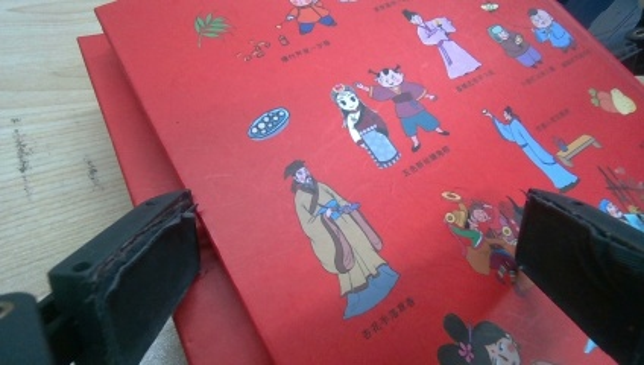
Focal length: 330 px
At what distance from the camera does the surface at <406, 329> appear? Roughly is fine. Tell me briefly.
About 79mm from the camera.
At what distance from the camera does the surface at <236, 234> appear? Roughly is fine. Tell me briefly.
About 82mm from the camera.
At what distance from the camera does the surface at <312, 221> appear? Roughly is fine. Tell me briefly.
About 85mm from the camera.
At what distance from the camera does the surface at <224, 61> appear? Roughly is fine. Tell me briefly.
About 102mm from the camera.
